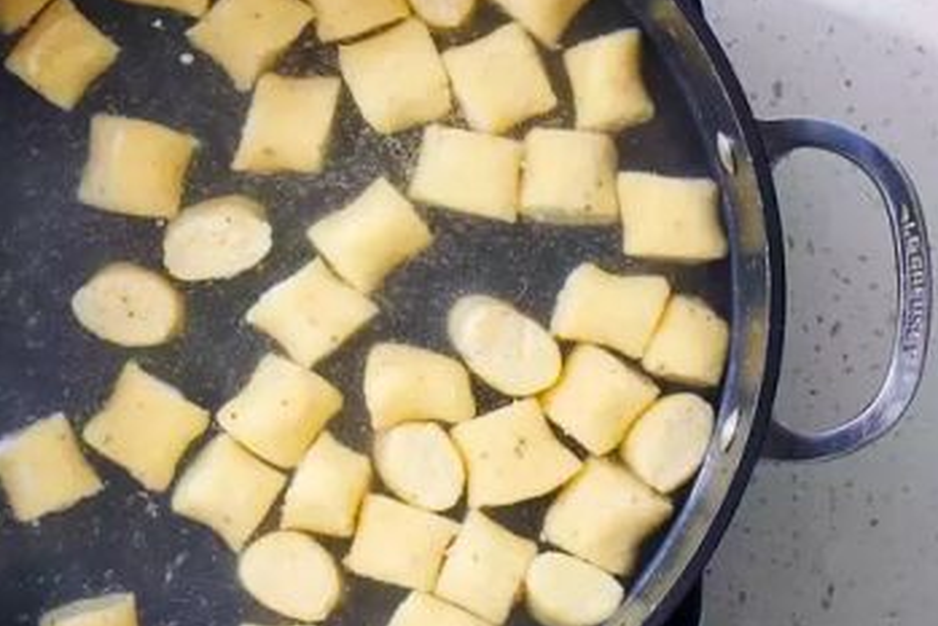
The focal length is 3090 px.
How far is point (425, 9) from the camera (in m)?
0.998
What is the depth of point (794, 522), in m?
1.064
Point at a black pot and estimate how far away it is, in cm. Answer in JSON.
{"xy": [47, 253], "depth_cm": 99.2}
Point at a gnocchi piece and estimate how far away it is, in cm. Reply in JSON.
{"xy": [512, 455], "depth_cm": 99.0}
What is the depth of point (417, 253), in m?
0.996
